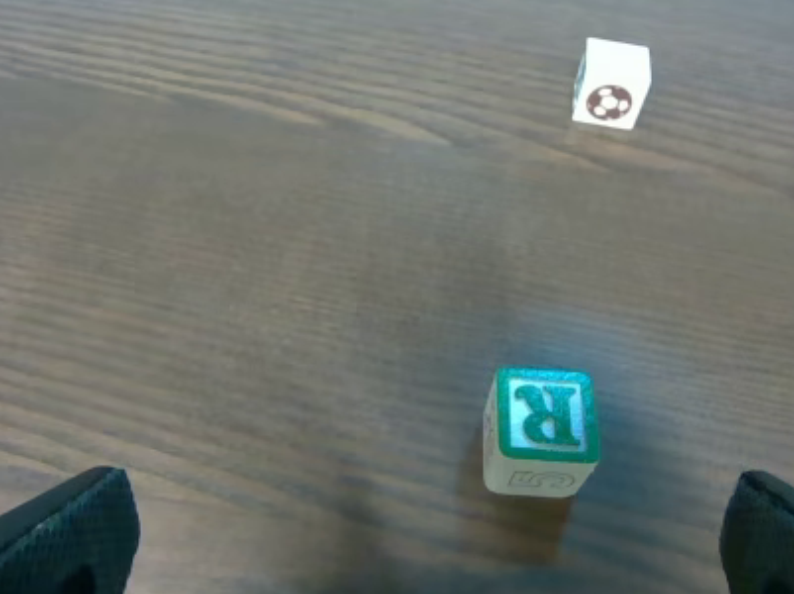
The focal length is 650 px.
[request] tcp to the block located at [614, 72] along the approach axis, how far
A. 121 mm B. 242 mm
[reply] B
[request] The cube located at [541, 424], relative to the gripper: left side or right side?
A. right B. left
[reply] A
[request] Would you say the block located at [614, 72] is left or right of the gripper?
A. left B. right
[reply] B
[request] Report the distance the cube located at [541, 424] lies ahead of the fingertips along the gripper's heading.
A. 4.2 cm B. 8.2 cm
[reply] B
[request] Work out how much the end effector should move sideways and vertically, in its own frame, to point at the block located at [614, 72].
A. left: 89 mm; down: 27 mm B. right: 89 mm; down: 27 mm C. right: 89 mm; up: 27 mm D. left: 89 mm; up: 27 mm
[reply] C
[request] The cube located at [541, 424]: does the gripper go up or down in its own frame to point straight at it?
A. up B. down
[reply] B
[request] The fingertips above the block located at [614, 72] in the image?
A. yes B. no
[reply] B
